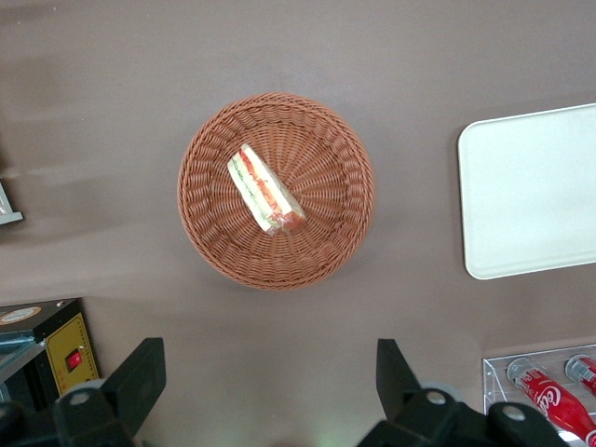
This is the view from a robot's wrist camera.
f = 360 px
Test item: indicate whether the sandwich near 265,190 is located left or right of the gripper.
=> From what I can see, left.
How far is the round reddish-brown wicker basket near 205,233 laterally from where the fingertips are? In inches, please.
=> 5.3 inches left to line up with the round reddish-brown wicker basket near 205,233.
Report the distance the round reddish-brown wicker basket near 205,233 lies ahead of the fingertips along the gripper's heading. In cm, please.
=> Roughly 40.2 centimetres.
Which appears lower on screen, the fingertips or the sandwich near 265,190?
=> The fingertips are lower in the 2D image.
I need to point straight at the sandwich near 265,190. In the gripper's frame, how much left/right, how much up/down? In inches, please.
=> To center the sandwich near 265,190 on the tool axis, the gripper moves 1.3 inches left and 1.9 inches up.
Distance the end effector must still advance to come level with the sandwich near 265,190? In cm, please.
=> 34.0 centimetres or so.
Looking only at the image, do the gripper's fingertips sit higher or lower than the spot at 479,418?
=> In the image, the gripper's fingertips appear higher than the spot at 479,418.
